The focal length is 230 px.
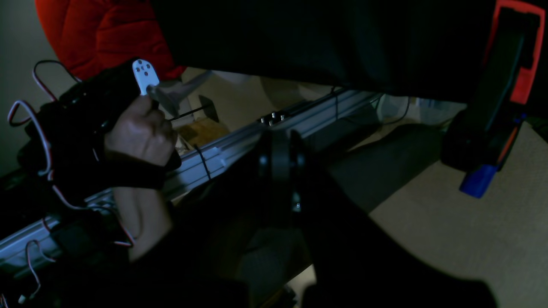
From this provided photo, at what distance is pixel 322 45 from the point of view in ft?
0.708

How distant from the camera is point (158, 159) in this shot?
301 millimetres

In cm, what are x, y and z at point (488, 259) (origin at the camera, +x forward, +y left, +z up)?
(92.5, -84.9, -41.5)

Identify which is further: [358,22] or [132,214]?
[132,214]

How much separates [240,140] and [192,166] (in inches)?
3.93

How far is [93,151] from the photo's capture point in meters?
0.277

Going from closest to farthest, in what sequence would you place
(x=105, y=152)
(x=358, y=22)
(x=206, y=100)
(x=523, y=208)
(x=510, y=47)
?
(x=510, y=47) < (x=358, y=22) < (x=105, y=152) < (x=523, y=208) < (x=206, y=100)

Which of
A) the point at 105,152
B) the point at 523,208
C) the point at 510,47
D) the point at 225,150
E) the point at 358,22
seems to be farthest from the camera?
the point at 523,208

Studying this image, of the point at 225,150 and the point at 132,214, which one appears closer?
the point at 132,214

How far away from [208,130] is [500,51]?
2.713m

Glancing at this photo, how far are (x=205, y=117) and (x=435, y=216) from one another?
2.700 meters

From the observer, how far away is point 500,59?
0.356ft

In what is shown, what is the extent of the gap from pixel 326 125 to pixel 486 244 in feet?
2.987

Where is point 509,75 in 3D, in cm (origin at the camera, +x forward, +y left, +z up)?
(10.7, -10.8, 3.8)

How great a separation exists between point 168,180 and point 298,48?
0.985 ft

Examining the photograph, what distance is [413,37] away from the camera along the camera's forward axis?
0.155 metres

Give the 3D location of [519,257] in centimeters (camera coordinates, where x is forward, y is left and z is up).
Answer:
(83.9, -88.8, -37.5)

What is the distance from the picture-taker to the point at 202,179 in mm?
421

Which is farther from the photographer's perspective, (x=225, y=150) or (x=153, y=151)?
(x=225, y=150)

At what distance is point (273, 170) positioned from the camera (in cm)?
9.3

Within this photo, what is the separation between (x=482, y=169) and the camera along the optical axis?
19.3cm

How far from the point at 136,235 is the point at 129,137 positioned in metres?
0.128

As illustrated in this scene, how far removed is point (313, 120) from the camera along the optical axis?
514 mm
